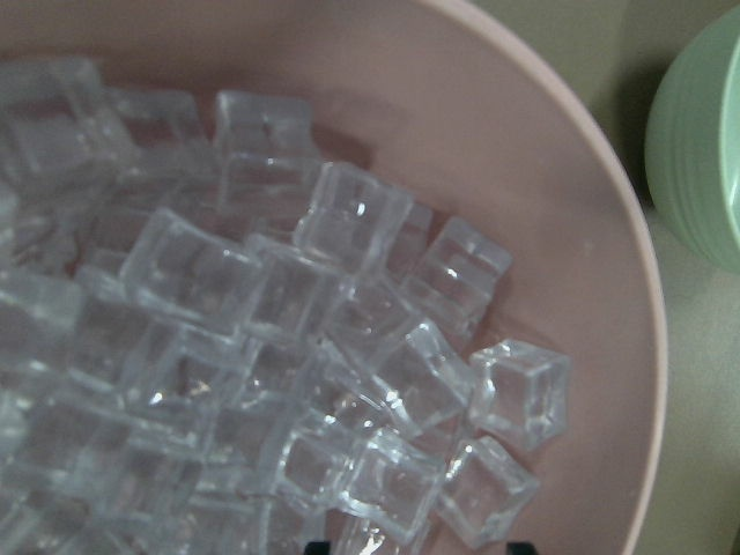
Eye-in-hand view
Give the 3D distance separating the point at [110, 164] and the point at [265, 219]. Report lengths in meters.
About 0.042 meters, straight-line.

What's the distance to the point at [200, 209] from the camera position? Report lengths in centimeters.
About 14.8 centimeters.

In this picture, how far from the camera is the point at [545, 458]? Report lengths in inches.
The camera is 6.3 inches from the point at [545, 458].

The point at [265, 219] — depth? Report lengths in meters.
The point at [265, 219] sits about 0.153 meters away.

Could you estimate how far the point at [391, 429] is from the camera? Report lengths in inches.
About 6.6 inches.

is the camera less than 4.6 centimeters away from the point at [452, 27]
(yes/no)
No.

